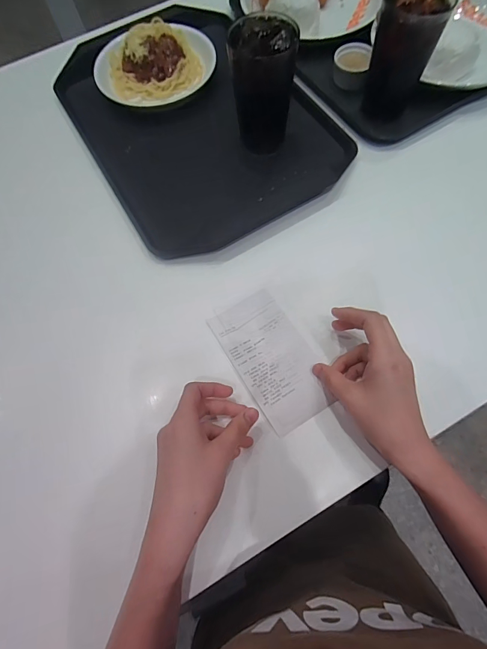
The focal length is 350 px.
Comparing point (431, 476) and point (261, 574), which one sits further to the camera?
point (261, 574)

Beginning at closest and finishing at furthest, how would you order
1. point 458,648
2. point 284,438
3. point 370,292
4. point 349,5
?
1. point 458,648
2. point 284,438
3. point 349,5
4. point 370,292

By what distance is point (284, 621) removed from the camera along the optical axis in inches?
9.96

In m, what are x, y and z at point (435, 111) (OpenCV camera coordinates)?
(0.258, -0.286, 0.475)

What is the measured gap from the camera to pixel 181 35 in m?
0.53

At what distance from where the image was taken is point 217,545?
319mm

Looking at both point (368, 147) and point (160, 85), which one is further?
point (160, 85)

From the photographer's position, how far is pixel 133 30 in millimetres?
532

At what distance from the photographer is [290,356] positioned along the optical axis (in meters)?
0.37

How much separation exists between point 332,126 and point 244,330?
307mm

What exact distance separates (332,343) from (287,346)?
4.8cm

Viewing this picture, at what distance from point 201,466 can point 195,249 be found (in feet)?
0.85

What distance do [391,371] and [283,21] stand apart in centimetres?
36.6

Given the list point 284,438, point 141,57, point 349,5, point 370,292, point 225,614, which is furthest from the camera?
point 370,292

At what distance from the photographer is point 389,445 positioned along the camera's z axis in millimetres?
289

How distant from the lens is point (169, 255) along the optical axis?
0.43 metres

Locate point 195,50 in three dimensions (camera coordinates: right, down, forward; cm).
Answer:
(-7.1, -40.9, 52.9)

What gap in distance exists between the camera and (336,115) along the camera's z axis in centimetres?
47.8

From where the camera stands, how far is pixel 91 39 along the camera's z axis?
21.15 inches

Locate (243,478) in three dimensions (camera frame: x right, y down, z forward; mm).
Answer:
(0, 147, 338)

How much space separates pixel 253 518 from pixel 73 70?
0.65m

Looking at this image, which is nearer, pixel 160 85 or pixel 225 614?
pixel 225 614

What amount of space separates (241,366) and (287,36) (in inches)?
13.30
